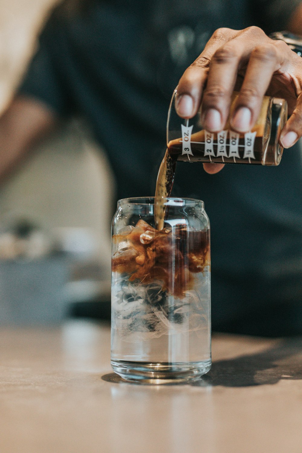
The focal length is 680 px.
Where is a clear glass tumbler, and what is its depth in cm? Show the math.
Pixel: (160, 291)
Endpoints: (160, 383), (164, 199)
Apparent size = √((164 - 160)² + (383 - 199)²) = 184 px
Real size ≈ 13.4 cm
Depth = focal length × real size / apparent size = 680 × 13.4 / 184 = 49.5 cm
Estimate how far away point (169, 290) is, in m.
0.49
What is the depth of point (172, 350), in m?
0.49
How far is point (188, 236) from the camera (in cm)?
50.5
